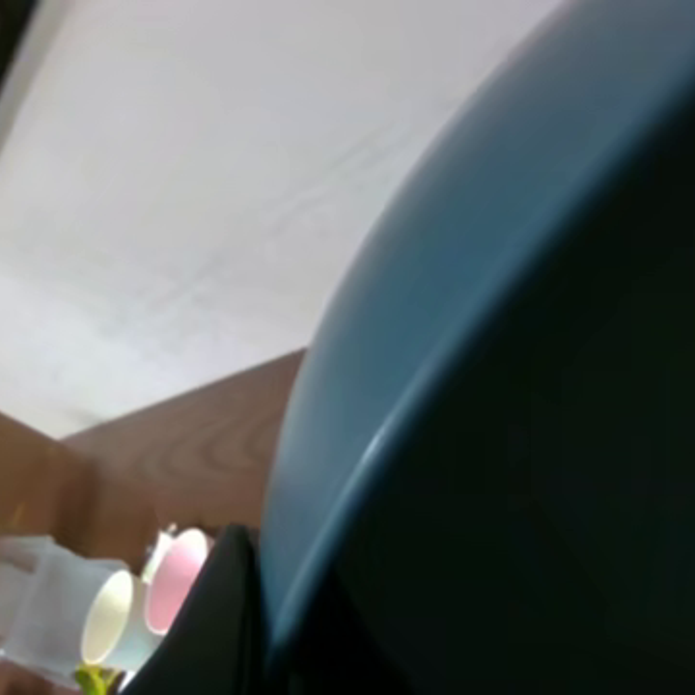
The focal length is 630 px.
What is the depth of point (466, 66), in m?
0.354
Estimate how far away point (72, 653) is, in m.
0.702
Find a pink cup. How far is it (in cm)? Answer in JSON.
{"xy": [180, 562], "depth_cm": 49.0}
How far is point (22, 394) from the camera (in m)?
1.187
